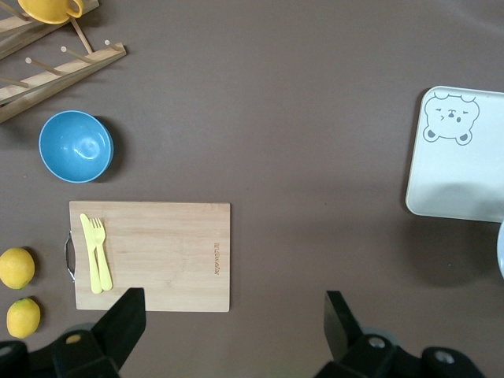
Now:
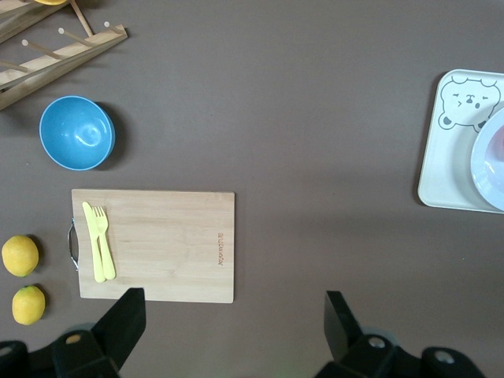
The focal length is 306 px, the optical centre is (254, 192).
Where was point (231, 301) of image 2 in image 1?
[227, 310]
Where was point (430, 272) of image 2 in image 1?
[419, 278]
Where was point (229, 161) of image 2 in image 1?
[225, 173]
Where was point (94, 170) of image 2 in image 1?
[92, 182]
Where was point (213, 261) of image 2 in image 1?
[210, 270]
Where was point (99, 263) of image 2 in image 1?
[96, 274]
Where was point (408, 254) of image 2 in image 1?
[397, 261]
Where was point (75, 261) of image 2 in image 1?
[72, 273]
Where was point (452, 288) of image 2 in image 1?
[440, 293]
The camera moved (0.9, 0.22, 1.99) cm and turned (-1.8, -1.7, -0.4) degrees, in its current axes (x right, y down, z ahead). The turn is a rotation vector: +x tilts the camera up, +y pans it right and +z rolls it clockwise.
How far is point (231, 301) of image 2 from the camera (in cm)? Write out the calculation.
Match in image 1: (227, 310)
Lens distortion: small
With the camera's turn undone = (227, 310) rotated by (1.8, 1.7, 0.4) degrees = (236, 299)
Shift in x = 236 - 231 = 5 px, too small to triangulate
Depth: about 65.0 cm
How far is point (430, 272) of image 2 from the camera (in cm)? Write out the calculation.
Match in image 1: (419, 278)
Lens distortion: small
With the camera's turn undone = (419, 278) rotated by (1.8, 1.7, 0.4) degrees = (429, 270)
Shift in y = 270 - 272 = -2 px, too small to triangulate
Depth: about 64.4 cm
